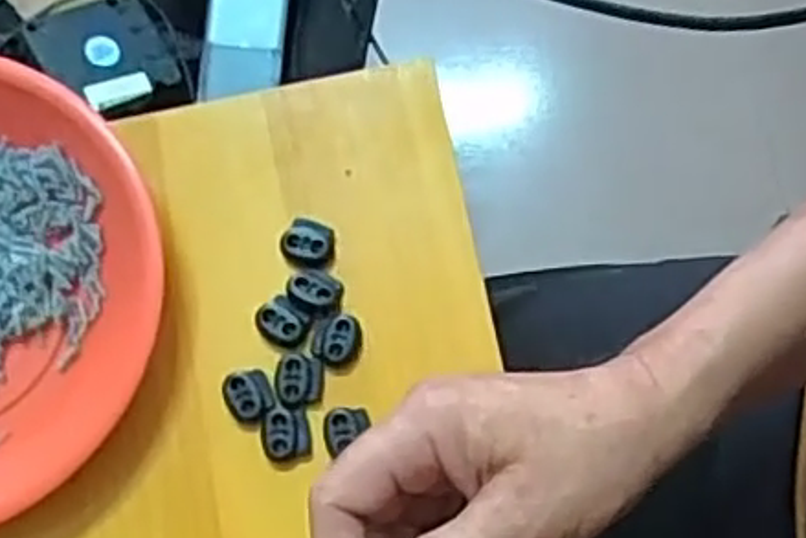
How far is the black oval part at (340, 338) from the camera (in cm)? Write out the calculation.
Edges: (338, 314), (338, 371)
True size ≈ 2.3 cm
Apparent size = 371 - 314 = 57 px
Focal length ≈ 1100 px
Distance from the camera = focal length * true size / apparent size = 1100 * 2.3 / 57 = 44.4 cm
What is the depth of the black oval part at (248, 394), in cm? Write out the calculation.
Edges: (250, 369), (250, 425)
True size ≈ 2.2 cm
Apparent size = 425 - 369 = 56 px
Distance from the camera = focal length * true size / apparent size = 1100 * 2.2 / 56 = 43.2 cm
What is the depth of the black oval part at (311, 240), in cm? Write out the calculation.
Edges: (279, 243), (335, 243)
True size ≈ 2.3 cm
Apparent size = 335 - 279 = 56 px
Distance from the camera = focal length * true size / apparent size = 1100 * 2.3 / 56 = 45.2 cm
